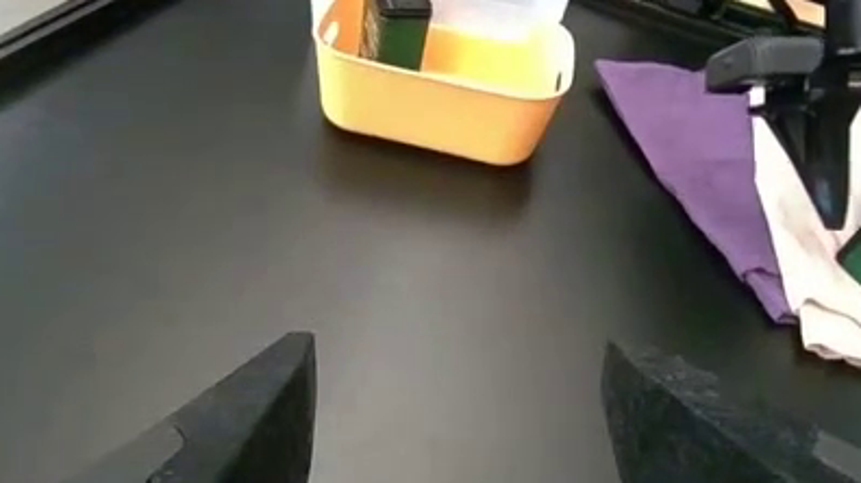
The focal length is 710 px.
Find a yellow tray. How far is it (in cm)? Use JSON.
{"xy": [470, 109], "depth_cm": 38.6}
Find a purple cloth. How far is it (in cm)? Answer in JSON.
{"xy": [688, 122], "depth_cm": 49.6}
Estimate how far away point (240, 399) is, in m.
0.08
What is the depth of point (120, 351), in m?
0.32
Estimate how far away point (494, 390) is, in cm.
32.6
